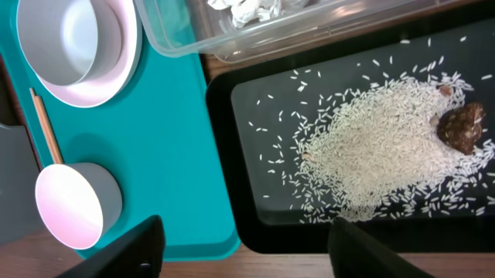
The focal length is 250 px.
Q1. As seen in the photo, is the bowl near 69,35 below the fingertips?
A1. no

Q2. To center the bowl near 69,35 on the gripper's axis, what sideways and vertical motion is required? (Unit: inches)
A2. left by 9.0 in, then up by 2.3 in

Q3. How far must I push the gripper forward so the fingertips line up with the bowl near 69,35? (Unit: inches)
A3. 10.8 in

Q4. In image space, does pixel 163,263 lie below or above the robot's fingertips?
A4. below

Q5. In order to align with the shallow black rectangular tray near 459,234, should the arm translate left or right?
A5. right

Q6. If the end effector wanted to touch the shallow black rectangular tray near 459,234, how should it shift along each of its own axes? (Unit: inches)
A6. right by 7.3 in, then down by 3.7 in, then forward by 3.6 in

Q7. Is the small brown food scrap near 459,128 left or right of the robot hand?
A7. right

